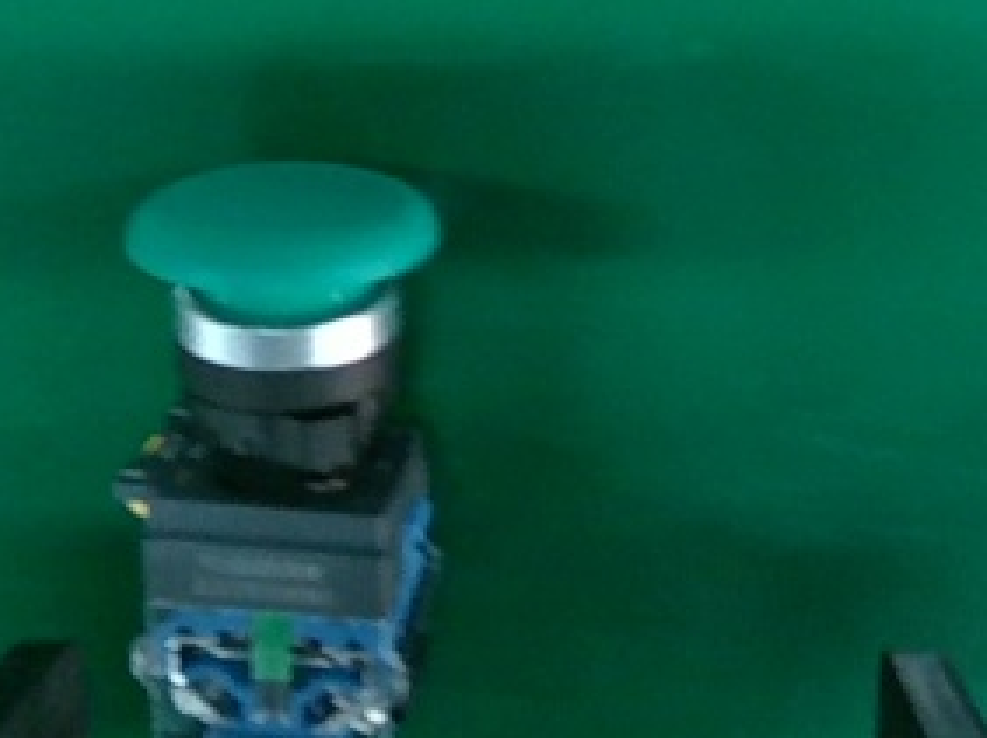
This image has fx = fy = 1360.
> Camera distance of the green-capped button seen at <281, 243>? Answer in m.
approx. 0.174 metres
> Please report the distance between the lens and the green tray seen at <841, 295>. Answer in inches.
approx. 7.4 inches
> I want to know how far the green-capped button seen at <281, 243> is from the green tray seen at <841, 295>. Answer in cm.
approx. 7.6 centimetres
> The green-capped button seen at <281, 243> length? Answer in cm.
approx. 4.1 centimetres
